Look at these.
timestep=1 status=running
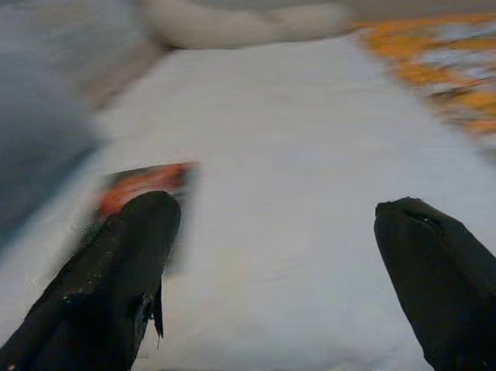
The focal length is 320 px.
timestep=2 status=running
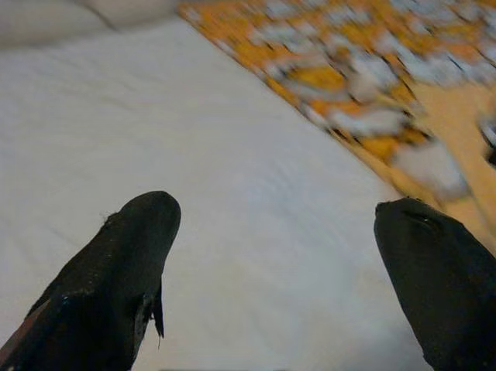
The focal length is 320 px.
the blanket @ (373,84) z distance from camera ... 56 cm
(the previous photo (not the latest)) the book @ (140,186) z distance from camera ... 49 cm
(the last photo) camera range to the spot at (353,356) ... 26 cm
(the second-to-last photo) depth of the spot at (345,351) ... 30 cm
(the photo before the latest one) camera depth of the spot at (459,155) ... 49 cm
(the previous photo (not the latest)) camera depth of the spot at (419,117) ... 60 cm
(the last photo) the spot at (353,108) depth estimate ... 51 cm
